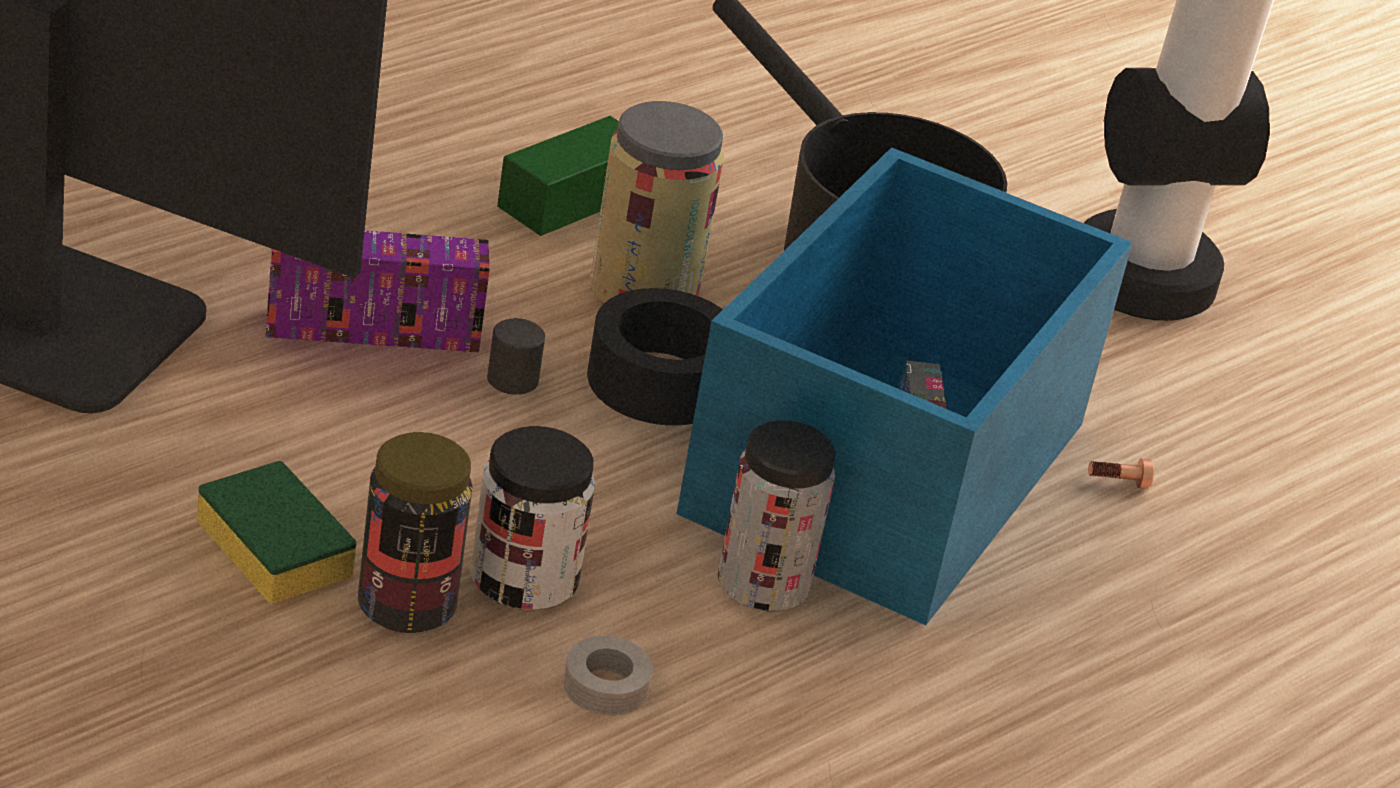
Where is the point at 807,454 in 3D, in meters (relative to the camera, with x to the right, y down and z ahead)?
(0.073, 0.041, 2.001)

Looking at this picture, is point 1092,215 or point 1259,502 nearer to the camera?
point 1259,502

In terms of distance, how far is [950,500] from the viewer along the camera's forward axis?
200.9 cm

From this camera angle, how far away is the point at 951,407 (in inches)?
90.00

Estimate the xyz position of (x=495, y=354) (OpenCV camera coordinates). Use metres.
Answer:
(-0.152, -0.029, 2.206)

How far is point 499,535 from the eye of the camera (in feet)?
6.508

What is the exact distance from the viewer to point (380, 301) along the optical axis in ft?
7.286

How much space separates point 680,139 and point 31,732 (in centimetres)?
69.9

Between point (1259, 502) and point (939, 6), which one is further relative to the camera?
point (939, 6)

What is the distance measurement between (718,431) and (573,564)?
14.9 centimetres

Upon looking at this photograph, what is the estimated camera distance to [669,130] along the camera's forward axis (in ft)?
7.427

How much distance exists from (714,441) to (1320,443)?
1.759ft

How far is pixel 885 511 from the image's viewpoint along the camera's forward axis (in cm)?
204.0

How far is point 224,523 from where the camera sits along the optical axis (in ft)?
6.589

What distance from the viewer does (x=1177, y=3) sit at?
2327 millimetres

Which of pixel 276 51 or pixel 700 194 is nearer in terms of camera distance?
pixel 276 51

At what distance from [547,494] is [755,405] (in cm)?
17.6
